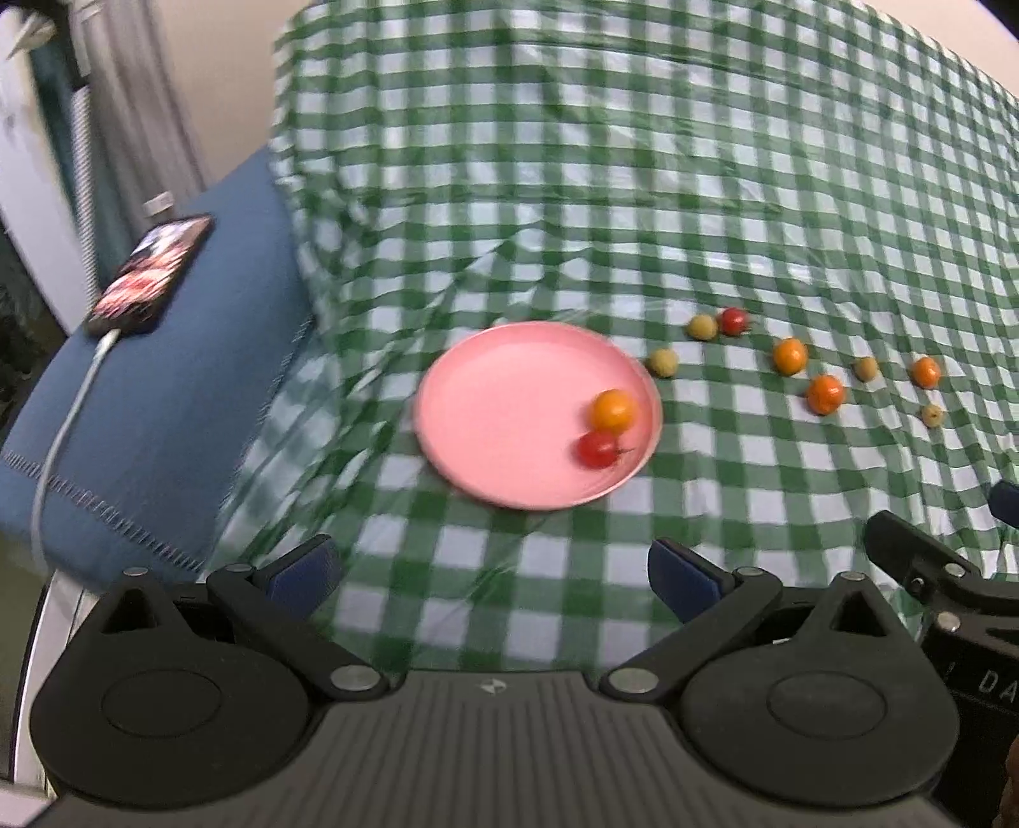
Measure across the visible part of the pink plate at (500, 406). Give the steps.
Real size ≈ 20.0 cm
Opposite edges: (414, 415), (662, 415)
Apparent size = 662 - 414 = 248 px
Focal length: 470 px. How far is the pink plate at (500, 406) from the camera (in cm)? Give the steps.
Distance from the camera = focal length · real size / apparent size = 470 · 20.0 / 248 = 37.9 cm
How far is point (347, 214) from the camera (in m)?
0.494
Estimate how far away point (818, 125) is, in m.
0.469
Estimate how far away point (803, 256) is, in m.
0.508
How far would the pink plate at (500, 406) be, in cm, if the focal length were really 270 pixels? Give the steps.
Distance from the camera = focal length · real size / apparent size = 270 · 20.0 / 248 = 21.8 cm
